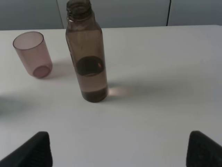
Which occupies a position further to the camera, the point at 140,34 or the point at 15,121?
the point at 140,34

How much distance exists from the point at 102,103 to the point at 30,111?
0.503 ft

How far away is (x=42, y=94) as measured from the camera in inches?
18.63

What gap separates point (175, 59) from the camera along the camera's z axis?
0.517 m

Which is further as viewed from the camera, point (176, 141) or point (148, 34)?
point (148, 34)

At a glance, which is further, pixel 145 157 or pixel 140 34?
pixel 140 34

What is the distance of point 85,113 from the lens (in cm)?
43.0

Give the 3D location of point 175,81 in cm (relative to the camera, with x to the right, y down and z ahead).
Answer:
(14.6, -0.8, 47.1)

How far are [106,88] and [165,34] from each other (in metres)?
0.261

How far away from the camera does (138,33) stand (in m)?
0.595

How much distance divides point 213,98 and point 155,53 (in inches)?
7.02

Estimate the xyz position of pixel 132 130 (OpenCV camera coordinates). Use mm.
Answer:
(43, 86, 396)

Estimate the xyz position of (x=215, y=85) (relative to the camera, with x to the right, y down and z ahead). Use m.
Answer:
(0.229, 0.000, 0.457)

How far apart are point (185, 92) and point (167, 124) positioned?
0.093m

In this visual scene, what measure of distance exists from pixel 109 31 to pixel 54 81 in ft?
0.745

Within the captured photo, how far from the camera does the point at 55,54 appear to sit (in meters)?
0.561

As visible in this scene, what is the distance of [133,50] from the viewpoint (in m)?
0.551

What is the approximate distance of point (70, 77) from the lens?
0.502 metres

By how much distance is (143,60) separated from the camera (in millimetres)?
522

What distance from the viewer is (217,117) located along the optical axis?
405 mm

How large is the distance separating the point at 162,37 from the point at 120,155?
35.0 cm
